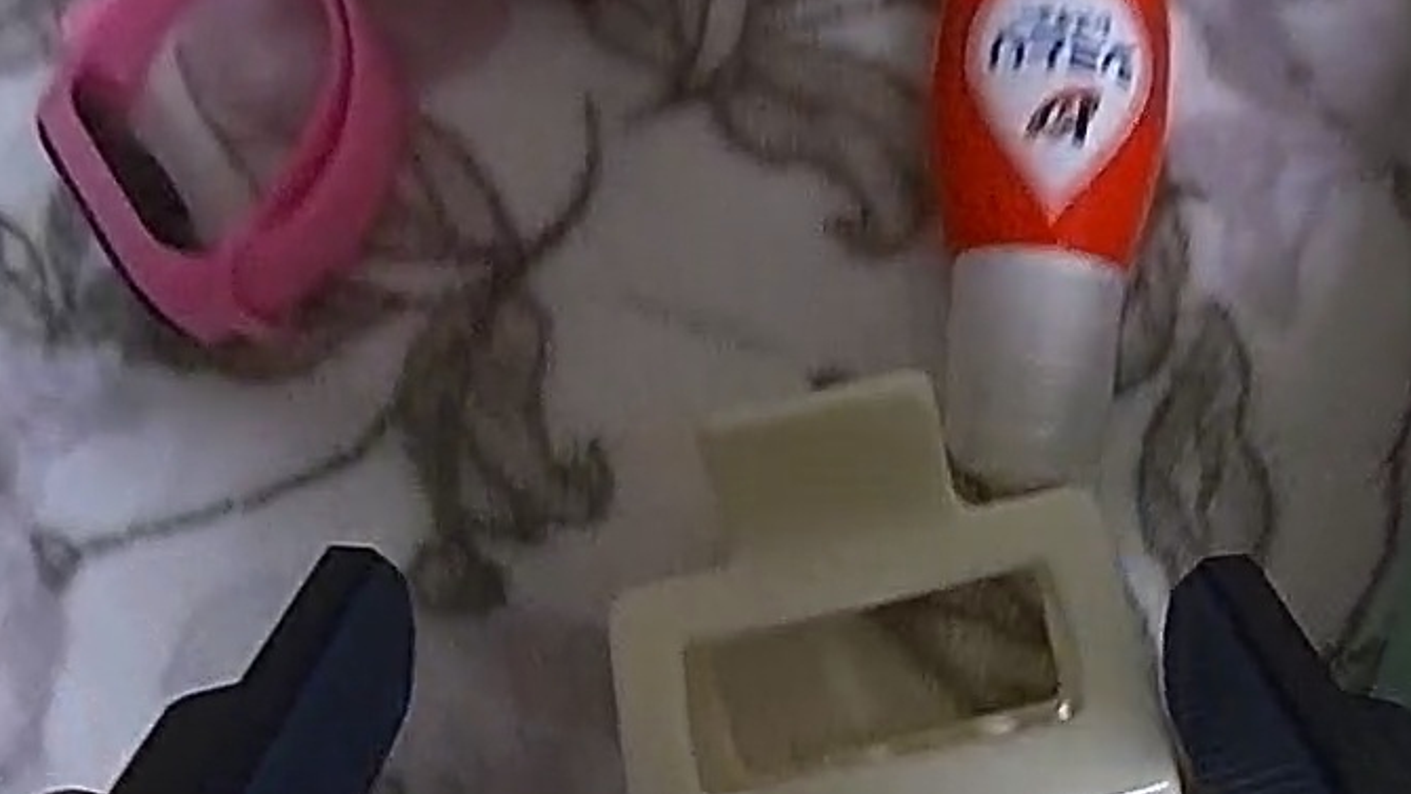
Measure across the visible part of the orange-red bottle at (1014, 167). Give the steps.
Actual size: about 2.6 cm
Edges: (936, 167), (1159, 167)
Size in pixels = 1159 - 936 = 223 px
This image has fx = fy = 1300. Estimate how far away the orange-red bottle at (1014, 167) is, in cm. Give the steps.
Distance from the camera = focal length * actual size / size in pixels = 1300 * 2.6 / 223 = 15.2 cm
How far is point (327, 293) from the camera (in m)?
0.17
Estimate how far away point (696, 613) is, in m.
0.12
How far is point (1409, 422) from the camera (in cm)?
14.2
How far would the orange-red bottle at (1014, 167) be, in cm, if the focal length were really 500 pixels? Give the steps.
Distance from the camera = focal length * actual size / size in pixels = 500 * 2.6 / 223 = 5.8 cm
